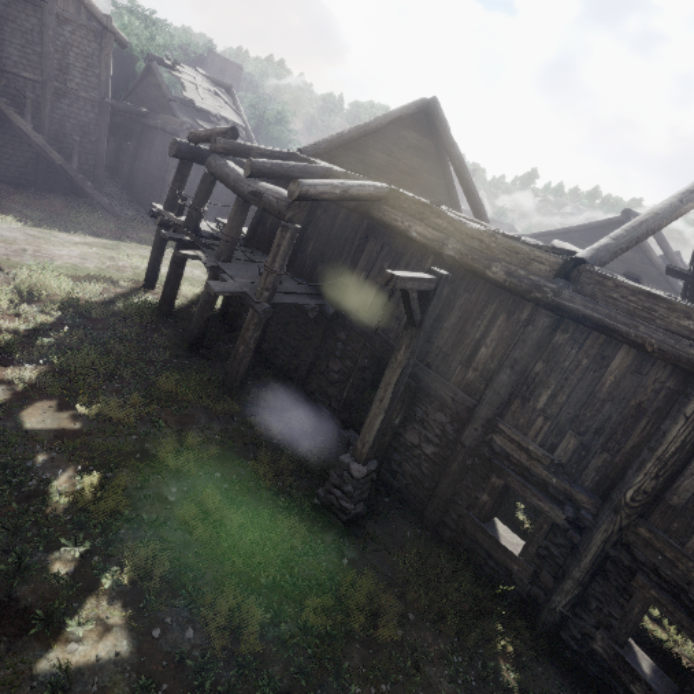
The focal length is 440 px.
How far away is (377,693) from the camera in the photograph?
5.50 metres

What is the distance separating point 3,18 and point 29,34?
3.09 ft

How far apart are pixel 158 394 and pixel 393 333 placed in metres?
5.40

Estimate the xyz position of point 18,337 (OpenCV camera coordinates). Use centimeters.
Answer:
(-762, -23, 985)

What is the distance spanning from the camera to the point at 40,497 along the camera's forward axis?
20.5 ft

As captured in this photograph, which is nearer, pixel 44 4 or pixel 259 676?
pixel 259 676

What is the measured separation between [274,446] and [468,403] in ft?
13.6

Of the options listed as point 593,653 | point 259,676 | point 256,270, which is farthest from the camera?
point 256,270

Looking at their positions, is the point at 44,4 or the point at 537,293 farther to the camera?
the point at 44,4

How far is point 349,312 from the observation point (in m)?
10.8

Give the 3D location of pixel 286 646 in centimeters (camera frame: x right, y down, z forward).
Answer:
(-78, 385, 558)

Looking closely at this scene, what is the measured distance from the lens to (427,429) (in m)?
8.98

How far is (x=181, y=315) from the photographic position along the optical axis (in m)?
14.0

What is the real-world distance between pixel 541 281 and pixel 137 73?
31848 mm

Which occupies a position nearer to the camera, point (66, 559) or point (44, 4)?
point (66, 559)

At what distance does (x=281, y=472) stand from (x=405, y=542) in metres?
2.71

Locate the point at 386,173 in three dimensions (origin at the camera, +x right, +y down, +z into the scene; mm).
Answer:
(1403, -6295, 15961)

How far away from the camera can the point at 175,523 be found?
6597mm

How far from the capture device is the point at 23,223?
16429 millimetres

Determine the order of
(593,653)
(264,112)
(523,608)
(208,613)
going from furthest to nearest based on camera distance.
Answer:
(264,112) → (523,608) → (593,653) → (208,613)

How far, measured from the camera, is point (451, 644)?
6.54m

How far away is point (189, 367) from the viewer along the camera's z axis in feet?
37.0

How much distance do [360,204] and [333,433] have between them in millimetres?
5557
